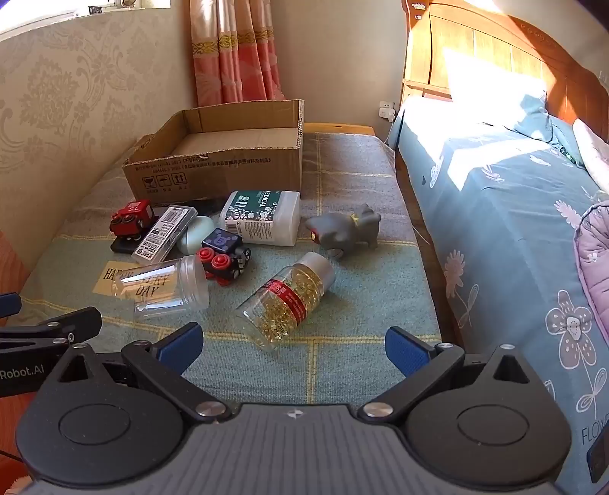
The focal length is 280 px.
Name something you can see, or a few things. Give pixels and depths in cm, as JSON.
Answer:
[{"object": "dark blue train", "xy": [225, 255], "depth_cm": 28.0}, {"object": "bed", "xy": [506, 213], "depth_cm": 53.4}]

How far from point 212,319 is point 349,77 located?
1507 millimetres

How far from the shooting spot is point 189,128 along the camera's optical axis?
1.717 feet

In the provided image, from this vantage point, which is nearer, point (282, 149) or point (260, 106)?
point (282, 149)

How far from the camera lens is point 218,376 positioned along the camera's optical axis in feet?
0.727

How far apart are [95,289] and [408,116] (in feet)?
4.578

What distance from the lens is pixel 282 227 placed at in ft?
0.969

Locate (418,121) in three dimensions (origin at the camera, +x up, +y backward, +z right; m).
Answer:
(0.611, -1.049, 0.543)

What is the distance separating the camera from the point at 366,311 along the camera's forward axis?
26.5 centimetres

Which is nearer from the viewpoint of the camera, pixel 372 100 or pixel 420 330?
pixel 420 330

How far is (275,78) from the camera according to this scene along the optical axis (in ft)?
3.955

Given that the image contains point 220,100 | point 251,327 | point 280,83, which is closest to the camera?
point 251,327

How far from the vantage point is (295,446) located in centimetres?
4.5

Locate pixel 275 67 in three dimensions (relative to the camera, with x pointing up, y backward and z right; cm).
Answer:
(95.6, -116.6, -9.7)

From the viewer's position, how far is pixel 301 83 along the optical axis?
51.72 inches

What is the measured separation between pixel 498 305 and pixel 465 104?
1.079m

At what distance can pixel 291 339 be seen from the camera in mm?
247

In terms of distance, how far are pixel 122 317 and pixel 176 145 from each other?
1.211ft
